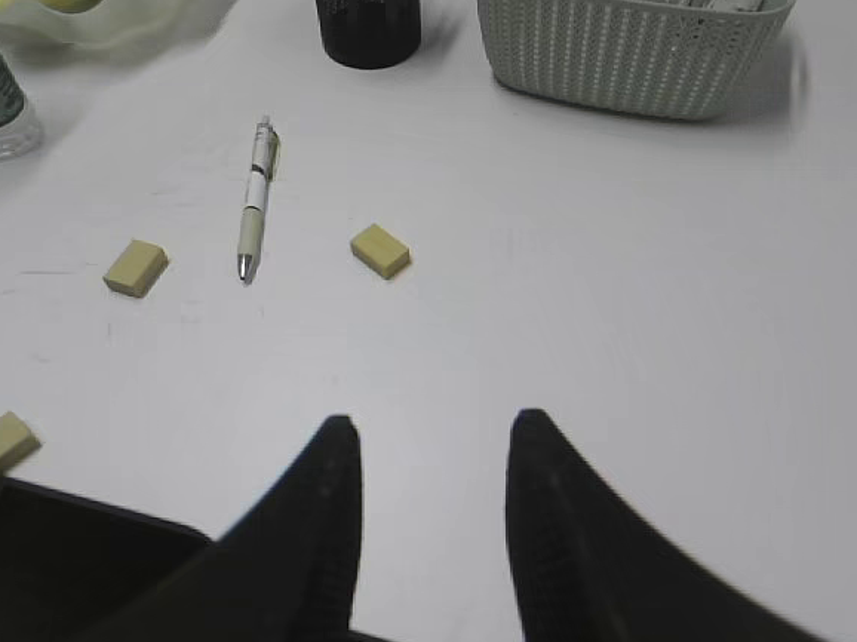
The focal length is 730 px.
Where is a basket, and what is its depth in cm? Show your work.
Pixel: (624, 51)
Edge pixels: (488, 55), (759, 55)
Size in pixels = 759 - 488 = 271 px
True size ≈ 16.9 cm
Depth = focal length · true size / size in pixels = 730 · 16.9 / 271 = 45.5 cm
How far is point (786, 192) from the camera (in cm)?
44.7
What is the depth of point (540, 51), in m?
0.467
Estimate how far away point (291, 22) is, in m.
0.568
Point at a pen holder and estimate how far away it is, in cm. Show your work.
Pixel: (371, 28)
Edge pixels: (321, 30), (420, 30)
Size in pixels = 420 - 321 = 99 px
True size ≈ 7.2 cm
Depth = focal length · true size / size in pixels = 730 · 7.2 / 99 = 53.1 cm
